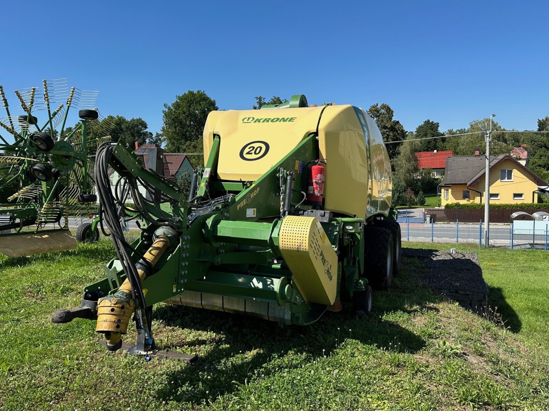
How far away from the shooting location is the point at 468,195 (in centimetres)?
3782

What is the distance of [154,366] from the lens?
3.86 meters

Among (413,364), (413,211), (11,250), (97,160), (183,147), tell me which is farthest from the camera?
(183,147)

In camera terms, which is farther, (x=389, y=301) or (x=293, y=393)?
(x=389, y=301)

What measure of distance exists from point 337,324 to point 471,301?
11.3 feet

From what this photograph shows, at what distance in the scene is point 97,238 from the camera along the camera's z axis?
1120 centimetres

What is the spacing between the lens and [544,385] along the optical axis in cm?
396

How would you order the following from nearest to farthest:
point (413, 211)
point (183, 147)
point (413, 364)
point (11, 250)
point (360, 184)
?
point (413, 364), point (360, 184), point (11, 250), point (413, 211), point (183, 147)

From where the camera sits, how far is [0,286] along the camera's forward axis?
6.46 meters

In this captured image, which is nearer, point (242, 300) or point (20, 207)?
point (242, 300)

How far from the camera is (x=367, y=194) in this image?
20.3 ft

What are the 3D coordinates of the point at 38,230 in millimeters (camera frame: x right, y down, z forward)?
(-5136, 551, 9007)

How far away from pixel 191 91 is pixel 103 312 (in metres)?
52.5

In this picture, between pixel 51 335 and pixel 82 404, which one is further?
pixel 51 335

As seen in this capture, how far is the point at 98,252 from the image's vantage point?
363 inches

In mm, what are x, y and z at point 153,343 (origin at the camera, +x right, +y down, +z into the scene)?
(-980, 1123, 3331)

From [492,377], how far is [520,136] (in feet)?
279

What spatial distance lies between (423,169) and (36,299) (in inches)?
2202

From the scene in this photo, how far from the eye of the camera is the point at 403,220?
3026 centimetres

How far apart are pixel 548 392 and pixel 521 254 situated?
1449cm

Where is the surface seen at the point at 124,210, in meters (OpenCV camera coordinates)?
(-1.28, 0.05, 3.51)

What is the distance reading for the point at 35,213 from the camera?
29.0 ft

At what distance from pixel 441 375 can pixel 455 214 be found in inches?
1121
